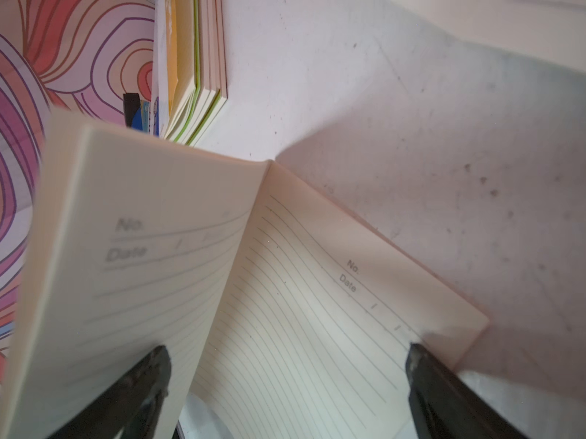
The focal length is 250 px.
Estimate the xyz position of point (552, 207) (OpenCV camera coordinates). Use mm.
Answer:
(74, -3, 70)

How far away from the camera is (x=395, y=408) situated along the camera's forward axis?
0.343ft

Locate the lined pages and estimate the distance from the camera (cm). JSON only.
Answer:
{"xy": [312, 304], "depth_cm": 14.4}

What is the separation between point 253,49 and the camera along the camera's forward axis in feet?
0.671

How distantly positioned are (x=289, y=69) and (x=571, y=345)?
0.177 meters

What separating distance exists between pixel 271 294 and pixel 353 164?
0.101m

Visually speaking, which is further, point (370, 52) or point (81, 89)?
point (81, 89)

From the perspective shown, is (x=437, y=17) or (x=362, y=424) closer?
(x=437, y=17)

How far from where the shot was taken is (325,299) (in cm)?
13.6

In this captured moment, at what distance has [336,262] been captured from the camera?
0.429 ft

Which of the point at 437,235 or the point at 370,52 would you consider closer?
the point at 437,235

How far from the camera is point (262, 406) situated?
7.10 inches

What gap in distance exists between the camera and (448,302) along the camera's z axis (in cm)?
9.0

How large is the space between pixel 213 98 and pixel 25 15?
55.2 centimetres

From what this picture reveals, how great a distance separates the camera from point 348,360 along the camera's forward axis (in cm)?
12.3

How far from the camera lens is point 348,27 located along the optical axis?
127 mm

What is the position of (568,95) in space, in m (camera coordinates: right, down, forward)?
(0.076, -0.032, 0.068)

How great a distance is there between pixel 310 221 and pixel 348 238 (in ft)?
0.093
